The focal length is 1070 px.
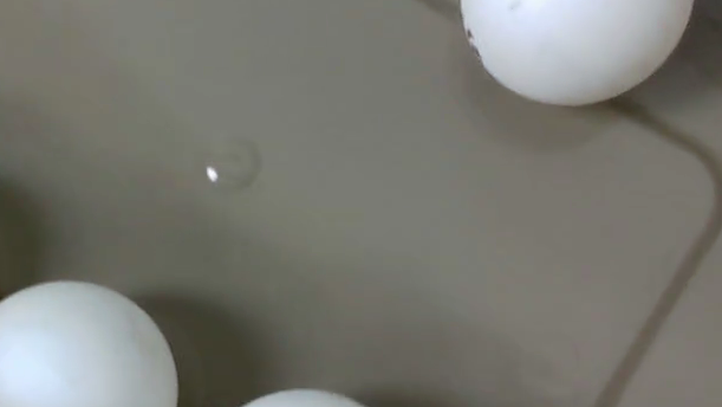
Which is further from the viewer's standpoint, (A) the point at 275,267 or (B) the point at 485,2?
(A) the point at 275,267

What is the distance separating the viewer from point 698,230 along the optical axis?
0.218m

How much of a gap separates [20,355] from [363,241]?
75 millimetres

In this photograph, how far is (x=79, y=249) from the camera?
8.52 inches

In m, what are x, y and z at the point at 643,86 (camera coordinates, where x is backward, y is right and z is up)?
(-0.224, 0.056, 0.023)

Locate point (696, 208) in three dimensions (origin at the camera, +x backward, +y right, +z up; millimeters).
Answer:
(-219, 65, -1)

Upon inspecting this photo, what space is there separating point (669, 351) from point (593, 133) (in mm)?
46

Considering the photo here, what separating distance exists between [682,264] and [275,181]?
8.2 cm

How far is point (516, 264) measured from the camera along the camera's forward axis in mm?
217

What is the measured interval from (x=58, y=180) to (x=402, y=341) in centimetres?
7.9

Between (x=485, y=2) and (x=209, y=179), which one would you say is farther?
(x=209, y=179)

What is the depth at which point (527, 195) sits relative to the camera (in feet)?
0.721

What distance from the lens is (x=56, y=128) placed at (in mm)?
222

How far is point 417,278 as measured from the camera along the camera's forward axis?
8.51 inches

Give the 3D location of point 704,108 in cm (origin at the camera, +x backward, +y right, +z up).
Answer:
(-22.3, 6.8, 1.9)

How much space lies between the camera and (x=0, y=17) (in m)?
0.227

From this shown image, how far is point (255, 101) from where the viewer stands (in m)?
0.223

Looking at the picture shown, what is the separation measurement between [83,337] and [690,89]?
130mm

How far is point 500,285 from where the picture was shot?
0.216 metres

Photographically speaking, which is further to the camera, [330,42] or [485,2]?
[330,42]

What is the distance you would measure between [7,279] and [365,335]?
7.4cm
